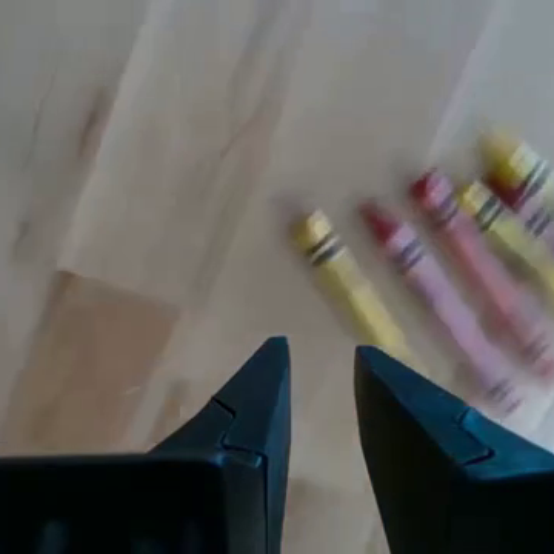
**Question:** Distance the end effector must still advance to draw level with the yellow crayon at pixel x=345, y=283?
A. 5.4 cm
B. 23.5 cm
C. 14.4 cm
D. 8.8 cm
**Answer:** A

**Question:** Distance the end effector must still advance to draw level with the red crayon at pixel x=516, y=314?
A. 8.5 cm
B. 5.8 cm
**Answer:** B

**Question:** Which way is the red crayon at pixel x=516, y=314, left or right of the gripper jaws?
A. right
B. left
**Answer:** A

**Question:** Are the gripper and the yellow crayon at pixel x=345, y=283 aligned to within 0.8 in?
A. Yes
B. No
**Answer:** A

